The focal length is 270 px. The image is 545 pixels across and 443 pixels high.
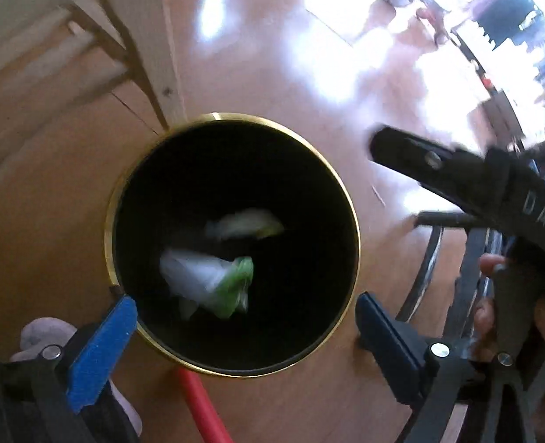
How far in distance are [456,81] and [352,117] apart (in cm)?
139.6

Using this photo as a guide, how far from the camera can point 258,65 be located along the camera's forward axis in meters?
0.565

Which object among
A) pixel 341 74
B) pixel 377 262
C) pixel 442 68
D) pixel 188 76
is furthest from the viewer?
pixel 442 68

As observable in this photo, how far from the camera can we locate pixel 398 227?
67.5 centimetres

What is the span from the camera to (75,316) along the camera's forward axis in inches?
11.09

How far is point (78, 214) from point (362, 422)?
2.455ft

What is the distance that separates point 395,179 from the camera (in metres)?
0.704

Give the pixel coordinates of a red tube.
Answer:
(216,431)

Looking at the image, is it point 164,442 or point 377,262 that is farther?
point 377,262

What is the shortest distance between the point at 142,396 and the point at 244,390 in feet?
0.614

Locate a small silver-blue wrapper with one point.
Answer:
[247,224]

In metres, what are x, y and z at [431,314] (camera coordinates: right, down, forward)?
(0.478, 0.272, 0.672)

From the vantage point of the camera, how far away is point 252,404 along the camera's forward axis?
0.422 meters

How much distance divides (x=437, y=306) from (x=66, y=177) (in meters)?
0.956

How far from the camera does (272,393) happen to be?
44.2 centimetres

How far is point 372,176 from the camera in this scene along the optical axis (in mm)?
663

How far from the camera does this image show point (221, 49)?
534 millimetres

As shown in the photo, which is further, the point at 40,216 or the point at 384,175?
the point at 384,175

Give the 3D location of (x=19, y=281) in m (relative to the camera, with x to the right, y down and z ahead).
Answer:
(-0.355, 0.089, 0.250)
